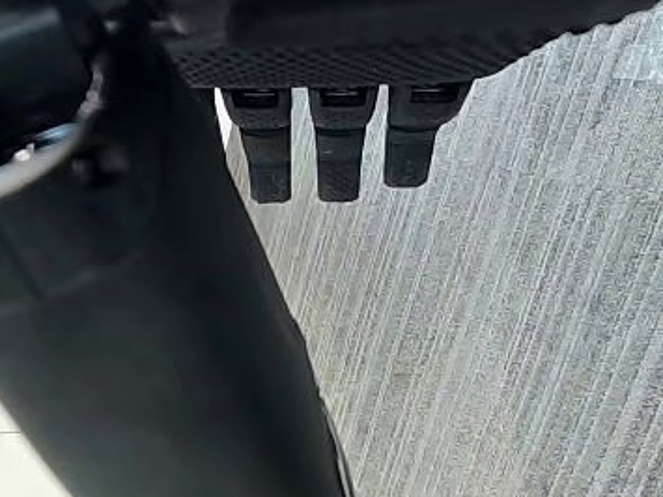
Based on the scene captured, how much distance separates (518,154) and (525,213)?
0.092 meters

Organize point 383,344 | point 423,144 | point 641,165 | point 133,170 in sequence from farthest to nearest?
point 383,344 → point 641,165 → point 423,144 → point 133,170

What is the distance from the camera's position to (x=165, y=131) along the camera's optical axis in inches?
1.98

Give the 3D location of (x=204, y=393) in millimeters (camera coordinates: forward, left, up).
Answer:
(56, 13, -14)

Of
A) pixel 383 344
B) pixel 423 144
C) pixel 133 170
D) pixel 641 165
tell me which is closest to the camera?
pixel 133 170

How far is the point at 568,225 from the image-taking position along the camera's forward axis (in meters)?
0.782

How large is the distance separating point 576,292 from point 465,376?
0.223m

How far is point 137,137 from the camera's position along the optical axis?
0.048 meters

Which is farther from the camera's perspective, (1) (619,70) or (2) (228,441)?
(1) (619,70)

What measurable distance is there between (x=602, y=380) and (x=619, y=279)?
0.129 meters

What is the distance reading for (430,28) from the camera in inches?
2.40

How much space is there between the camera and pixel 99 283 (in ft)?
0.154

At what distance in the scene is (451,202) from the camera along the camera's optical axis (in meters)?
0.951

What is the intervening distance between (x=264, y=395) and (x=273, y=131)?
9.5 cm

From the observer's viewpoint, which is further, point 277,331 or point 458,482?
point 458,482

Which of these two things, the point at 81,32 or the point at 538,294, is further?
the point at 538,294

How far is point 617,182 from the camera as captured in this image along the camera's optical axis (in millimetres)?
738

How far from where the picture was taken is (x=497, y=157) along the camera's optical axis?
2.887ft

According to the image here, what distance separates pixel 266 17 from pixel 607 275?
0.770 meters

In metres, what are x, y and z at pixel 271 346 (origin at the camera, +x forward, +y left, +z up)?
(0.062, 0.007, -0.011)

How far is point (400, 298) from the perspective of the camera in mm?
1029

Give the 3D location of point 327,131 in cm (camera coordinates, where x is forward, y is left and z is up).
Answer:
(14.5, 0.1, 3.0)

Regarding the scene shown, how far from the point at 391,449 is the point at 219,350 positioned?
102.3cm
